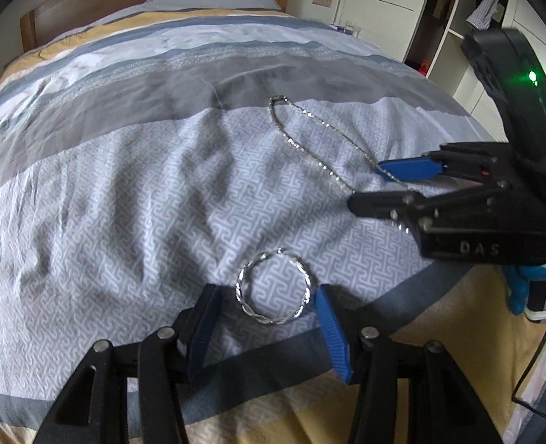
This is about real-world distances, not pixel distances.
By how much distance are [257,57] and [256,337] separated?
1.103 feet

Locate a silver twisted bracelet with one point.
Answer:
[273, 286]

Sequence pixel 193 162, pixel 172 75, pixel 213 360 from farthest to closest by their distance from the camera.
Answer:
pixel 172 75 → pixel 193 162 → pixel 213 360

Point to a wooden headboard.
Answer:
(110, 0)

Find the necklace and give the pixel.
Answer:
[309, 145]

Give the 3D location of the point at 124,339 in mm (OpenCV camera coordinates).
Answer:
(-66, 52, 77)

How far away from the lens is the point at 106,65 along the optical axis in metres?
0.260

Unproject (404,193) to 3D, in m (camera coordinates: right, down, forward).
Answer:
(0.076, -0.017, 0.116)

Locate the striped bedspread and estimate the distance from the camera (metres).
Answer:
(122, 201), 0.115 metres

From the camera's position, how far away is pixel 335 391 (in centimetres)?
8.1

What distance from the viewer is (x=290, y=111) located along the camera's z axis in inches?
7.36

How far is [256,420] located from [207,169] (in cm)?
14.0

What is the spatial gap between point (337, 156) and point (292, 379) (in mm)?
148

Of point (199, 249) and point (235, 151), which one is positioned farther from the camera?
point (235, 151)

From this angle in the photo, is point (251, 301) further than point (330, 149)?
No

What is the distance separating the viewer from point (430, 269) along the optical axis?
0.122 meters

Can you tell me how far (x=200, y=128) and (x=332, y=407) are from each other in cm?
19.3

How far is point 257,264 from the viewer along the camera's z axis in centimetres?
11.1

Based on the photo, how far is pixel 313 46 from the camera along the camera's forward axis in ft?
1.157

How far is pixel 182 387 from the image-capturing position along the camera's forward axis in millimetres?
73

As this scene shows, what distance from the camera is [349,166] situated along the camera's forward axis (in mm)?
159
